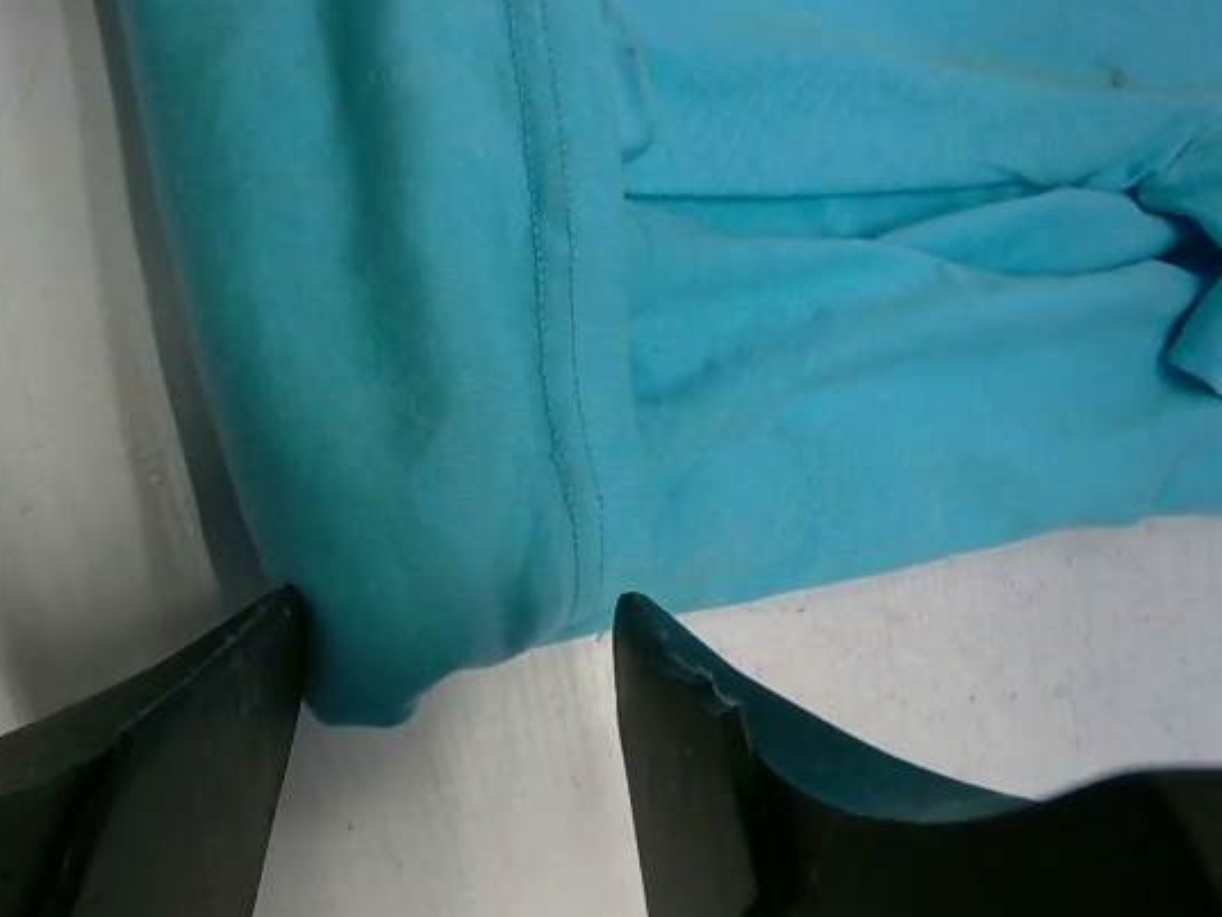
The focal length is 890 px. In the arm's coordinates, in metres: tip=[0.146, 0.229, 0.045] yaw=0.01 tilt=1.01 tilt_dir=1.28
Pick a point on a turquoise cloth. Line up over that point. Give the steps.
Turquoise cloth: pixel (692, 281)
Going straight down, the gripper lands at: (456, 615)
Offset right in the image ≈ 0.064 m
Offset up in the image ≈ 0.071 m
Image right, in the arm's axes = (cos(yaw), sin(yaw)) = (cos(0.01), sin(0.01)) = (1.000, 0.010)
Image up, in the arm's axes = (-sin(yaw), cos(yaw)) = (-0.010, 1.000)
Move = offset right * image right + offset up * image up = 0.064 * (1.000, 0.010) + 0.071 * (-0.010, 1.000) = (0.063, 0.072) m
New position = tip + move = (0.146, 0.229) + (0.063, 0.072) = (0.209, 0.301) m
Distance to move = sqrt(0.063^2 + 0.072^2) = 0.096 m
Lined up before moving (within 0.02 m)? 0.096 >= 0.02, so no
